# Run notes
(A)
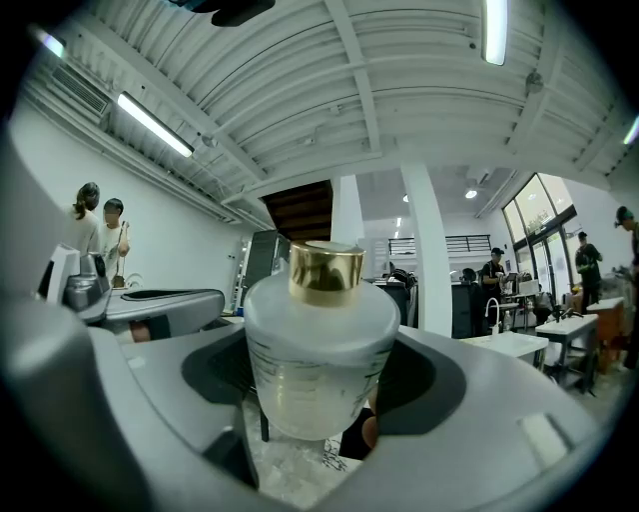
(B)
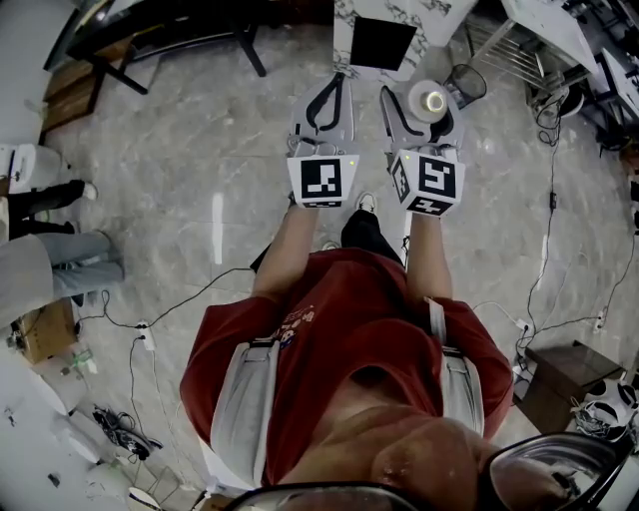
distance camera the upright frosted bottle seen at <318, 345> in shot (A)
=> 5cm
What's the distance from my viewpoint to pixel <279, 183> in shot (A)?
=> 201cm
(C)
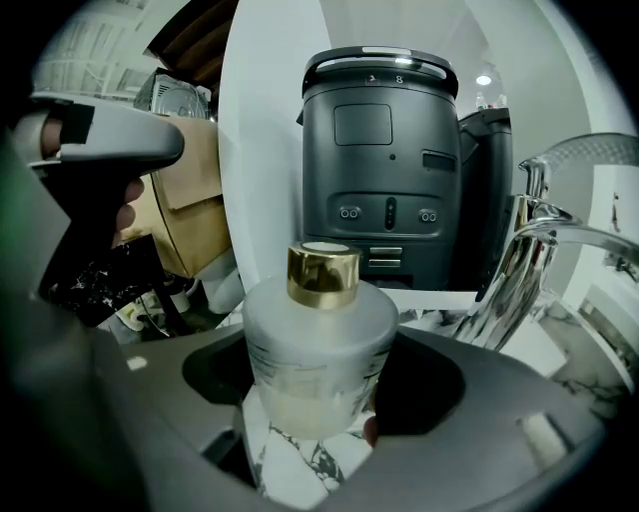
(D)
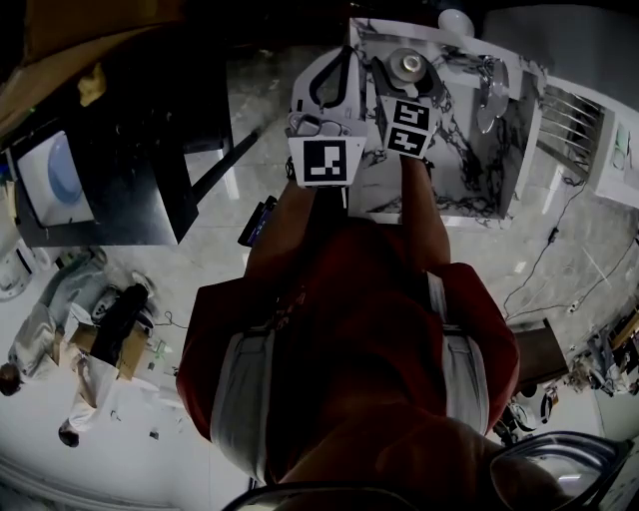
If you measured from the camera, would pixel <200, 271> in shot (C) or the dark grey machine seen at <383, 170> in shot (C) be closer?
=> the dark grey machine seen at <383, 170> in shot (C)
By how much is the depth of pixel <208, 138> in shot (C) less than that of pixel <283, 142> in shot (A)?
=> 127cm
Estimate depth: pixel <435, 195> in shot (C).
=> 36cm
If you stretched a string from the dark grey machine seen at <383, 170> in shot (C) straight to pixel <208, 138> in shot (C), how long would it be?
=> 53cm
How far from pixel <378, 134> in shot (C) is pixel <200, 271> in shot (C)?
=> 66cm
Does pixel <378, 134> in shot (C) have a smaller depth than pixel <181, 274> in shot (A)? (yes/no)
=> yes
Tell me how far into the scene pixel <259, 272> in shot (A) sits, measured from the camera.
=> 195cm
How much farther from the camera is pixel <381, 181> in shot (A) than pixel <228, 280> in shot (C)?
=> 407cm
